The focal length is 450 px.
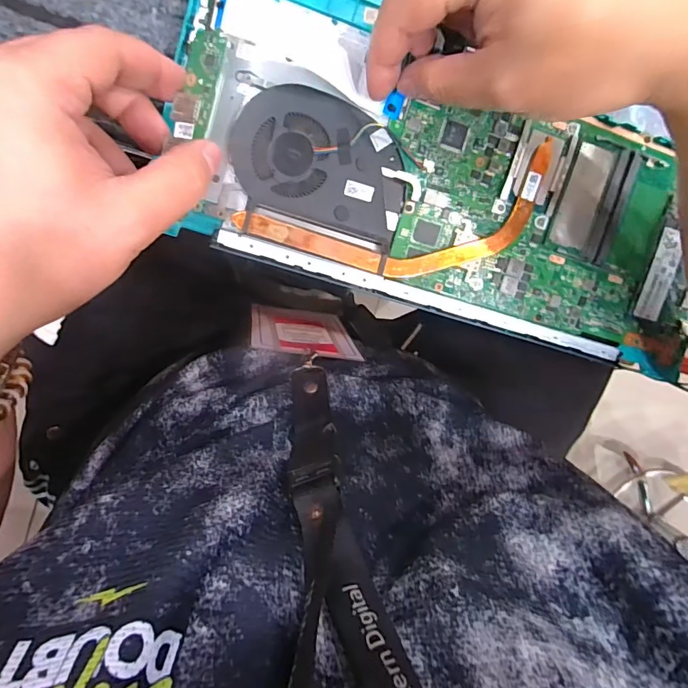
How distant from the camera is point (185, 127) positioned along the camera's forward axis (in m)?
0.206

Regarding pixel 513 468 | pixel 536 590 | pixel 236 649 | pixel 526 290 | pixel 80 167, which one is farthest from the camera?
pixel 513 468

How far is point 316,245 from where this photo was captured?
25.5cm

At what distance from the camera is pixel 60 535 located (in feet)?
0.679

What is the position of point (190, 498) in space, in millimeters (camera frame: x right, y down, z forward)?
(-82, 80, 241)

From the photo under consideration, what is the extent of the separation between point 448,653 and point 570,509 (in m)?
0.113

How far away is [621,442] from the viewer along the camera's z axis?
4.316 feet

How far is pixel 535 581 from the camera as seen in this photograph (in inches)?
10.25

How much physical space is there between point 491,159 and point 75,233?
0.228 metres

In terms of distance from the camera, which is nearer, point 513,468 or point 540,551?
point 540,551

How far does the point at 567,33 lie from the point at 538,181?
118 mm

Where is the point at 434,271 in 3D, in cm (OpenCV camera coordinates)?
(5.4, -4.5, 27.6)

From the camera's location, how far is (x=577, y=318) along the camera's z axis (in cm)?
30.3

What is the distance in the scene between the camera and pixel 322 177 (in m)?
0.247

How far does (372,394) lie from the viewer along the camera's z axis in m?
0.340

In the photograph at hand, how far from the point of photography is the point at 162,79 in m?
0.191

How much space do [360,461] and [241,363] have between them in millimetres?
121

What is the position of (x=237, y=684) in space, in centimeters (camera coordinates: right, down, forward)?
(-4.2, 13.1, 18.5)

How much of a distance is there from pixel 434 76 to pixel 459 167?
6.6cm

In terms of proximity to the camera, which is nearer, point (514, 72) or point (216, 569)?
point (514, 72)

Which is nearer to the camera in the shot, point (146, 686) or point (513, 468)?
point (146, 686)

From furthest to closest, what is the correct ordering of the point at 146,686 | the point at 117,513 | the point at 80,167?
the point at 117,513 > the point at 146,686 > the point at 80,167

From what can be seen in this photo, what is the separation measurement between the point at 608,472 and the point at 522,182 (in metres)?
1.261
